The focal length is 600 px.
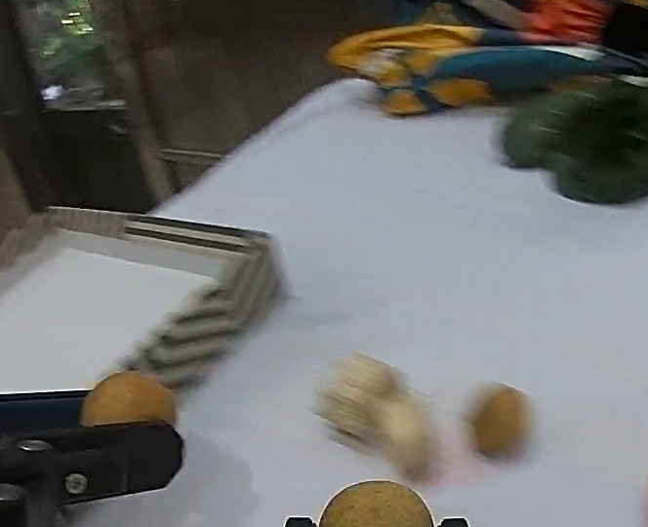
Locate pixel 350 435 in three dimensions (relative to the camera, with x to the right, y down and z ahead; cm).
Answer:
(1.1, 6.9, 23.3)

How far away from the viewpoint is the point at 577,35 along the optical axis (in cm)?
50.5

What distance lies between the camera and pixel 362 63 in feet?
1.800

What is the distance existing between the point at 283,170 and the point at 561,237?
231 millimetres

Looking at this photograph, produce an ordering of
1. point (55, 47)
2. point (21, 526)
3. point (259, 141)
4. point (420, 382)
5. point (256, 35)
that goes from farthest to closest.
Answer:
point (55, 47)
point (256, 35)
point (259, 141)
point (420, 382)
point (21, 526)

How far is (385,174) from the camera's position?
17.12 inches

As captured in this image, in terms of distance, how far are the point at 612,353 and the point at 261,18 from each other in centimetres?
81.9

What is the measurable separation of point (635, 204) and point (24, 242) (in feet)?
1.402

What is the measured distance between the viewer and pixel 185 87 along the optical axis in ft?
3.664

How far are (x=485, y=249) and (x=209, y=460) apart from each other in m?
0.189

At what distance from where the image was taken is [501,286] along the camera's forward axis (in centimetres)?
29.8

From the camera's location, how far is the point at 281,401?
25.8cm

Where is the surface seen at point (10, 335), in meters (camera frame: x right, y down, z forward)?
(-0.205, 0.038, 0.354)

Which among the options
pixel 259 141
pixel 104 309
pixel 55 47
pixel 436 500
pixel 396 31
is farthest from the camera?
pixel 55 47

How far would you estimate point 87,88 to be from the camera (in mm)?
1821

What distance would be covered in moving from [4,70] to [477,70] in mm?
1755

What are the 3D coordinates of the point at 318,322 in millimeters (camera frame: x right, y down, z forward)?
(-3, 30, 301)

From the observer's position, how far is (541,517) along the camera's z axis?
0.603 feet

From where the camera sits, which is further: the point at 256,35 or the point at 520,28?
the point at 256,35

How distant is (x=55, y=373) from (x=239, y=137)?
0.842 m

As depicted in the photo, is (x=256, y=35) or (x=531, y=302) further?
(x=256, y=35)

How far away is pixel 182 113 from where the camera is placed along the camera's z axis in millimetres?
1171

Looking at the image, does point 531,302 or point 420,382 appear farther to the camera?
point 531,302
